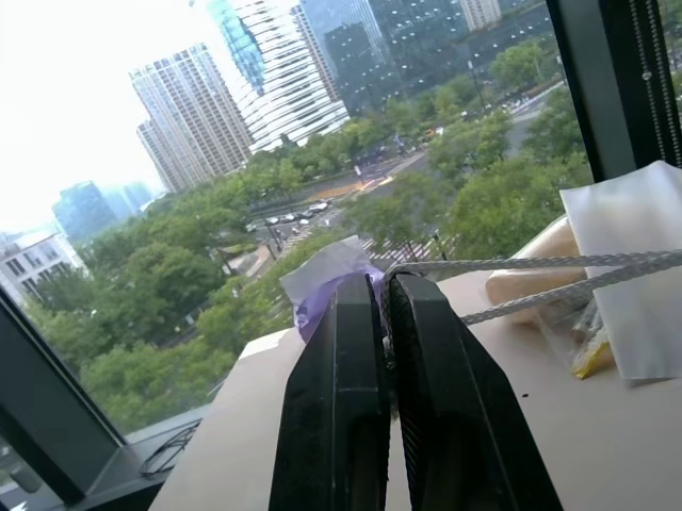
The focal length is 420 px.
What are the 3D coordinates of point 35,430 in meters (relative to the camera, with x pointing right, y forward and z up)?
(-0.654, 0.894, -0.372)

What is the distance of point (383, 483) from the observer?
63mm

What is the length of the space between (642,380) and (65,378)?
112.0 centimetres

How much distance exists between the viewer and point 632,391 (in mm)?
259

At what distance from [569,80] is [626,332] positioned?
0.483 meters

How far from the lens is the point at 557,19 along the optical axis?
22.53 inches

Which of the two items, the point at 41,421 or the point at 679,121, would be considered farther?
the point at 41,421

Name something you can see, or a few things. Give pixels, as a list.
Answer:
- cord [533, 263]

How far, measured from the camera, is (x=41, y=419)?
0.908 meters

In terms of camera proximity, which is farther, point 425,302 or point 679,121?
point 679,121

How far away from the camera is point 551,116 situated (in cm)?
74.8

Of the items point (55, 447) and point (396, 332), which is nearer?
point (396, 332)

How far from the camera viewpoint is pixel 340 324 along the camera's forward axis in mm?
71

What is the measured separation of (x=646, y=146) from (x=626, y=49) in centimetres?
12.6

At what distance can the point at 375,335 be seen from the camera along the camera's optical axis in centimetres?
7.0

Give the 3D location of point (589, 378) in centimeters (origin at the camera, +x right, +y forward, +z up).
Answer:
(16.6, 27.8, -8.1)

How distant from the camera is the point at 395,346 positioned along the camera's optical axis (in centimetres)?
8.2

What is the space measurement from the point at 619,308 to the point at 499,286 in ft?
0.346
